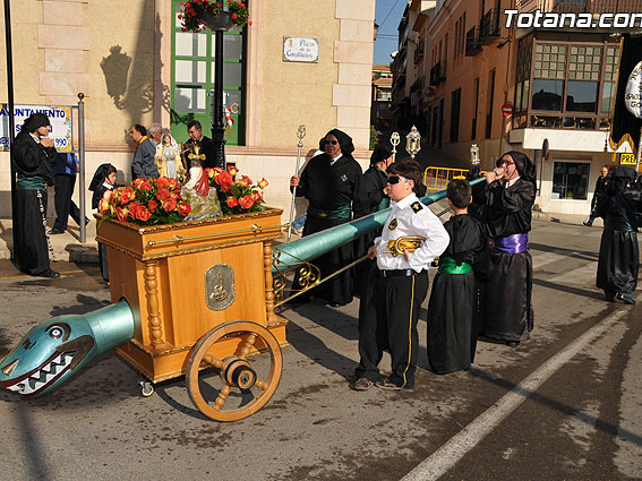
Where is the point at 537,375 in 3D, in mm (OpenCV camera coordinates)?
(1836, 1145, 4922)

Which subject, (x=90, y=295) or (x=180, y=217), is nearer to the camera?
(x=180, y=217)

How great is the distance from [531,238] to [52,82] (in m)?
11.2

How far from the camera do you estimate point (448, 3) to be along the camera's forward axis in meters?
37.4

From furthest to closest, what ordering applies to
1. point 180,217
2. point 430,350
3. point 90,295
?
point 90,295
point 430,350
point 180,217

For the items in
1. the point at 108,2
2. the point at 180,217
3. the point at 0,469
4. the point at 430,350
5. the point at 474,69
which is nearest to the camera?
the point at 0,469

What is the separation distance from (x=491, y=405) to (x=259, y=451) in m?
1.82

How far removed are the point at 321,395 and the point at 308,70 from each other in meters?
8.92

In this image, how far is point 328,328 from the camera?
6.02 metres

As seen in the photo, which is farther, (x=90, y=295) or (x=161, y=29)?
(x=161, y=29)

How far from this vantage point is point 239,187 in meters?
4.00

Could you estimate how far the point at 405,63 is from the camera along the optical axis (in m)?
62.8

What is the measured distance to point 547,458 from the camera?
11.4 ft

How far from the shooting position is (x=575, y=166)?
2337cm

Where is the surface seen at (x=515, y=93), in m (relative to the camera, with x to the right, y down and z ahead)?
(8.18, -6.19, 24.34)

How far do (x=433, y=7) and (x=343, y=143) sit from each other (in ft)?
152

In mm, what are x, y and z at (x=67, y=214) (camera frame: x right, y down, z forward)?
(-4635, -476, 10372)

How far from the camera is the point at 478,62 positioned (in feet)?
100

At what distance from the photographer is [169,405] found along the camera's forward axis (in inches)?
157

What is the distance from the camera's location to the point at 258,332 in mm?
3755

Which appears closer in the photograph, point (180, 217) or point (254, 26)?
point (180, 217)

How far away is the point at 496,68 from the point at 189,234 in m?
26.4

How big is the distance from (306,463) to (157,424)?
3.44ft
